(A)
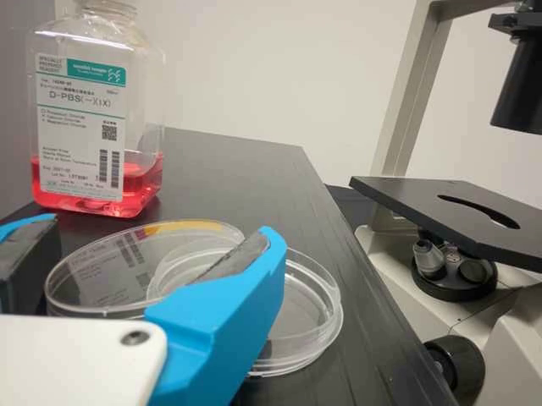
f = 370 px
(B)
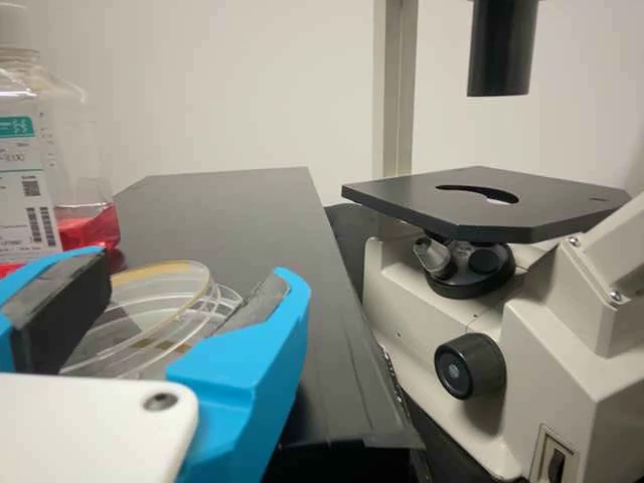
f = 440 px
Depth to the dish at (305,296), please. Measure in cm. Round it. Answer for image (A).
Estimated at 19 centimetres.
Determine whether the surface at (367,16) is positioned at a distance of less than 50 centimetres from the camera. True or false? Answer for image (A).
False.
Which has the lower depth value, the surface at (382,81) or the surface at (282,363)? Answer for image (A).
The surface at (282,363) is in front.
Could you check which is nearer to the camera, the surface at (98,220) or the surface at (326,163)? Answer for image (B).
The surface at (98,220) sits closer.
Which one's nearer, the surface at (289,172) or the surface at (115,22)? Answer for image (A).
The surface at (115,22) is closer to the camera.
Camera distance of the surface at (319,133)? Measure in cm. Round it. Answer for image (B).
About 101 centimetres.
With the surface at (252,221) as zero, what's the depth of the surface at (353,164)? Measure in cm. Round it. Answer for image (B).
by 72 centimetres
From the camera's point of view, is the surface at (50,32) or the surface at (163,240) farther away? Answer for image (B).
the surface at (50,32)
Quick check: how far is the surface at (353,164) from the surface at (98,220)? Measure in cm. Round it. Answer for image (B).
roughly 80 centimetres
